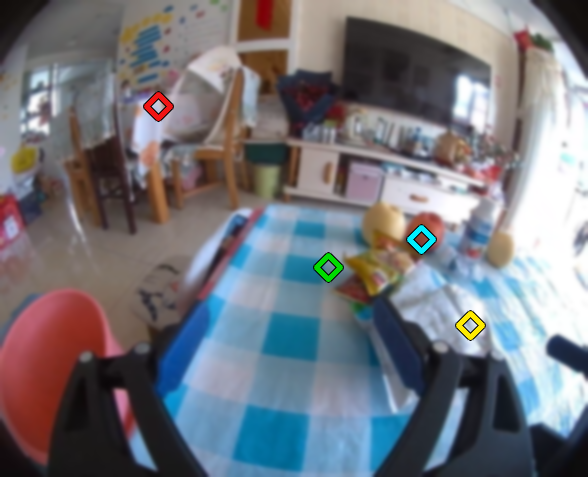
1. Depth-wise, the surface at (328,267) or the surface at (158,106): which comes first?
The surface at (328,267)
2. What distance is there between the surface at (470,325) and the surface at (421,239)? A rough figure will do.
8 in
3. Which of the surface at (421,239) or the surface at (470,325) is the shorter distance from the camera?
The surface at (470,325)
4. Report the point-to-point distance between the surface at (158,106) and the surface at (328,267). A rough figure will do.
48 in
